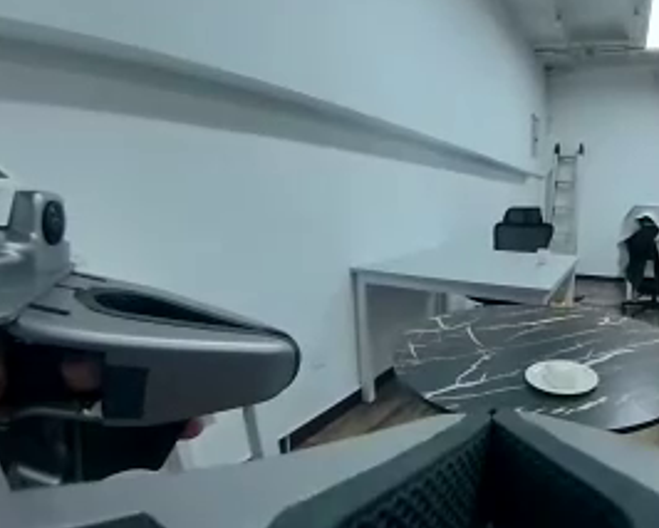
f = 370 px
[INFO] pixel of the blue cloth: No blue cloth in view
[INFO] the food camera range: Food not found
[INFO] depth order the plate vs point (400, 164) - farther: Point (400, 164)
